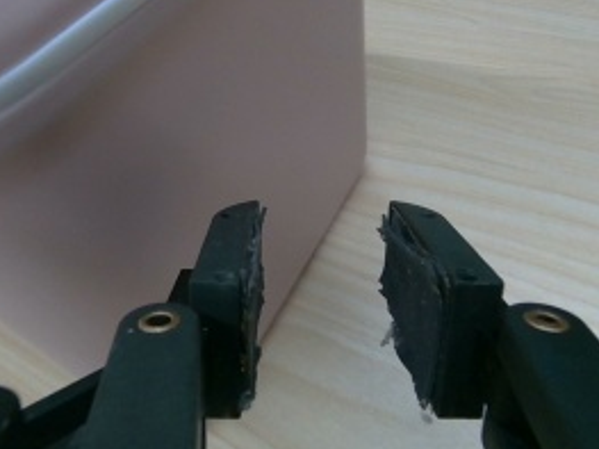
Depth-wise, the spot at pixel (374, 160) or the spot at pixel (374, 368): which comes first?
the spot at pixel (374, 368)
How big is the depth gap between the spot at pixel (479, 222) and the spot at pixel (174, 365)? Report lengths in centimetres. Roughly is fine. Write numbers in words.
fourteen centimetres
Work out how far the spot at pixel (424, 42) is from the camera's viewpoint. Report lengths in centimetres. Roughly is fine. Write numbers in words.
twenty-eight centimetres
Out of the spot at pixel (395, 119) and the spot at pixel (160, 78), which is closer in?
the spot at pixel (160, 78)
